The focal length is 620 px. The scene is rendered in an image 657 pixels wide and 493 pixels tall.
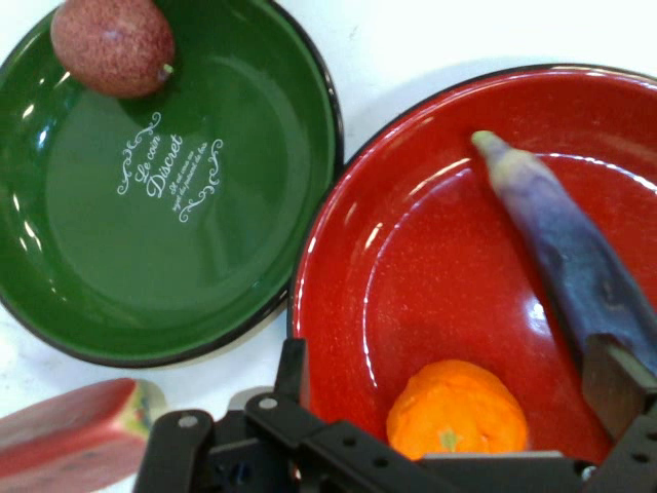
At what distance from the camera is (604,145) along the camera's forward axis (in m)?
0.316

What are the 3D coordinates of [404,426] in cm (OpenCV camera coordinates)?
(3.4, 8.1, 27.8)

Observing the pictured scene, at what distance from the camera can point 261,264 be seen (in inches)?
13.65

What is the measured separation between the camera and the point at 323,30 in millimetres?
366

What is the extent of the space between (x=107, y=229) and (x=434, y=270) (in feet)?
0.639

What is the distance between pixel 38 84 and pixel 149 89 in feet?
0.249

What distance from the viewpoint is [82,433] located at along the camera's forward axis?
0.275 metres

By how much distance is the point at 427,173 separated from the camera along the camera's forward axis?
0.333 m

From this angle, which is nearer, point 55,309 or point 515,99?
point 515,99

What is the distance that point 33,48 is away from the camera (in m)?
0.367

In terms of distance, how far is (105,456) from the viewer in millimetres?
290

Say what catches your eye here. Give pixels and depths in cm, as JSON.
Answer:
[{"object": "orange fruit", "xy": [457, 410], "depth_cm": 27.1}, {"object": "red wedge", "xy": [71, 425], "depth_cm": 28.2}]

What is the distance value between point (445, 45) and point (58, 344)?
26.9 centimetres

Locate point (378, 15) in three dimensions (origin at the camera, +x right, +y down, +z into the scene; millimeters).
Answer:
(28, -133, 360)

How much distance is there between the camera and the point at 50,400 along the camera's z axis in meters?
0.359

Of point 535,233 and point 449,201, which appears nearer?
point 535,233

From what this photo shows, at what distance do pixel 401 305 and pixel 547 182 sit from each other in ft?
0.317

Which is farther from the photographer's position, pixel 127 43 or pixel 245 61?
pixel 245 61
